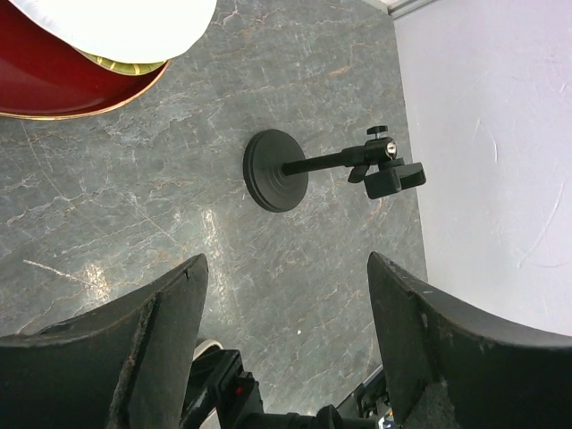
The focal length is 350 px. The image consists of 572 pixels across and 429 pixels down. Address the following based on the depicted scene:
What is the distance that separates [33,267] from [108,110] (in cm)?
14.4

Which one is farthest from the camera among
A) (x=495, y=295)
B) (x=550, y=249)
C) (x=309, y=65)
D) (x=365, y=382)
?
(x=495, y=295)

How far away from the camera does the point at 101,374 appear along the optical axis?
2.56 inches

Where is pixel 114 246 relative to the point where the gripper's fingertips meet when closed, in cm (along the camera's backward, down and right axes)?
(-17.6, 1.0, -16.3)

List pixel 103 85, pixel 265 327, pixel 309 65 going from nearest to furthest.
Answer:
pixel 103 85 < pixel 265 327 < pixel 309 65

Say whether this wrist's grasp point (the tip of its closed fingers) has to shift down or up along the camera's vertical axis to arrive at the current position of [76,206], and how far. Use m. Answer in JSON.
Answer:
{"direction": "up", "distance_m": 0.026}

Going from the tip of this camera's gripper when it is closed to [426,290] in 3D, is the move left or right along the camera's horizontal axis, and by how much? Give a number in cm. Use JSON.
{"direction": "right", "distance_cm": 4.0}

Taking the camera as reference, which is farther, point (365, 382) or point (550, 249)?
point (550, 249)

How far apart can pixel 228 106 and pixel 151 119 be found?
10.5 cm

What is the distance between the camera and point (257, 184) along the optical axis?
44.0 cm

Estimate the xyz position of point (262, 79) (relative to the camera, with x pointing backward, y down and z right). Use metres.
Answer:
(-0.477, -0.185, -0.039)

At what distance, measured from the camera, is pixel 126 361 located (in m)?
0.075

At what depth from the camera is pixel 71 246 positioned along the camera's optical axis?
0.979ft

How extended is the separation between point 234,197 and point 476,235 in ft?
2.045

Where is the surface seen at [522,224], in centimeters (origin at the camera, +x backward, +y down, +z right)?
(-73.7, 1.9, 49.1)

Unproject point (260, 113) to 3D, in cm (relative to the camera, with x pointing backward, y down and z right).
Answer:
(-47.1, -13.8, -4.1)

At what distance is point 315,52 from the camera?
0.570 metres

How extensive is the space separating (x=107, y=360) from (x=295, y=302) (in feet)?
1.454

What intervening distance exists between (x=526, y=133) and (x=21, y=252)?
2.753 ft

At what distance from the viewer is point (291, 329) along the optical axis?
490 millimetres

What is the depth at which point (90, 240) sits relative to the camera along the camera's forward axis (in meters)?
0.310

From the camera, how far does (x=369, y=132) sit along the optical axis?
37.4 cm

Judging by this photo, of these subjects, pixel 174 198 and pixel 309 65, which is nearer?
pixel 174 198

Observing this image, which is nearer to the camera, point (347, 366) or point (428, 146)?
point (347, 366)

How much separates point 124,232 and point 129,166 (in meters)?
0.064

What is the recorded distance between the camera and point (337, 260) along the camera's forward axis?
1.895ft

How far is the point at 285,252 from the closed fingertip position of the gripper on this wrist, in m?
0.343
